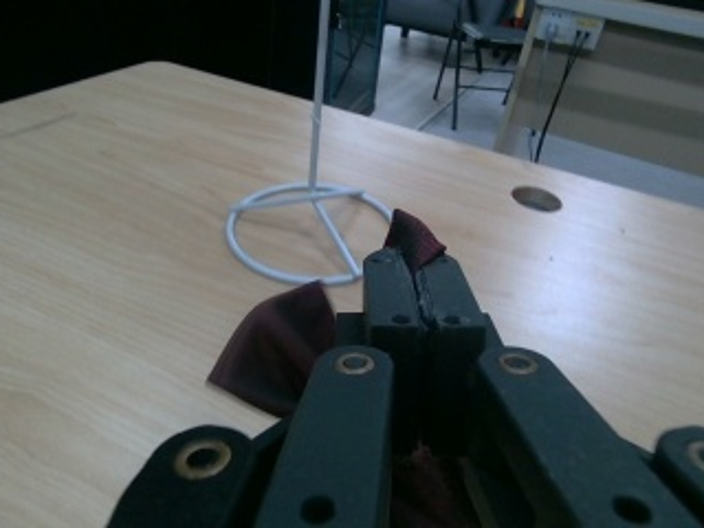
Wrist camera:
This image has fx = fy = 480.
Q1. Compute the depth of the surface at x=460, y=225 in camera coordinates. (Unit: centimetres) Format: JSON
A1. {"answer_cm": 40.6}

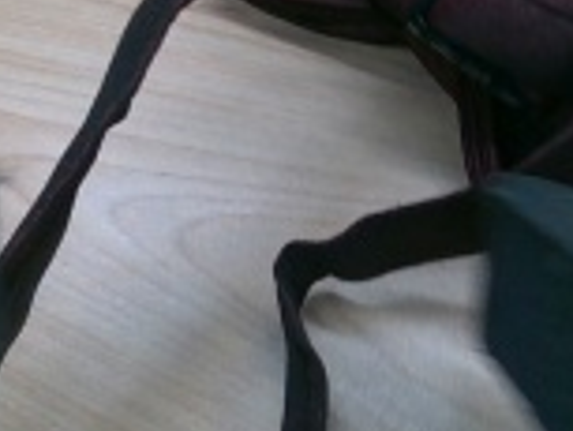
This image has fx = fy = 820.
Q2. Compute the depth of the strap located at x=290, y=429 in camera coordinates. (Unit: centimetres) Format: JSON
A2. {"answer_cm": 12.9}

